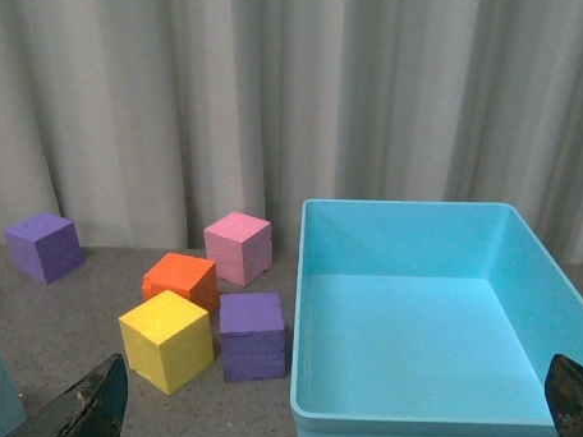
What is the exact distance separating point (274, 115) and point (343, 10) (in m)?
0.15

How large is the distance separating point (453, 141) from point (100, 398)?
61.7cm

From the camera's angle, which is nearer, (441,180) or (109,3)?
(109,3)

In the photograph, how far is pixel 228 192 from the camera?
678 millimetres

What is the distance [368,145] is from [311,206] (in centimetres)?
14.0

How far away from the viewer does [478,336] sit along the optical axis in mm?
527

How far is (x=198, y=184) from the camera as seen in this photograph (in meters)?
0.70

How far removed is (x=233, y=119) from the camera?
62.7 centimetres

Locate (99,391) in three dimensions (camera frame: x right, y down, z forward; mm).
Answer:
(-32, 29, 83)

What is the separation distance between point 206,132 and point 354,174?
0.20m

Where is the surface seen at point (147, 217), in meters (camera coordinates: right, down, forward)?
(-0.196, 0.000, 0.694)

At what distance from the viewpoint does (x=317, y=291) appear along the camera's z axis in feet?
1.99

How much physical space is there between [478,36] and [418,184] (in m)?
0.19

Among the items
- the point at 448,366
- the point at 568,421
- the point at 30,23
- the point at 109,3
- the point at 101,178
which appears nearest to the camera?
the point at 568,421

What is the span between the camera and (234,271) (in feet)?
2.04

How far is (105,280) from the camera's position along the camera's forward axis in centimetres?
63.4

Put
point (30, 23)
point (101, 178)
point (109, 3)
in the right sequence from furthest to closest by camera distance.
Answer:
point (101, 178)
point (30, 23)
point (109, 3)

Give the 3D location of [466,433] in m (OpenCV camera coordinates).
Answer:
(0.109, 0.135, 0.309)

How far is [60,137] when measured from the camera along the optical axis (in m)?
0.67

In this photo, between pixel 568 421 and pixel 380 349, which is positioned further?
pixel 380 349

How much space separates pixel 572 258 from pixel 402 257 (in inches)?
10.61

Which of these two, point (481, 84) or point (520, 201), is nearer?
point (481, 84)

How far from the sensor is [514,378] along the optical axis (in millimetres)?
473
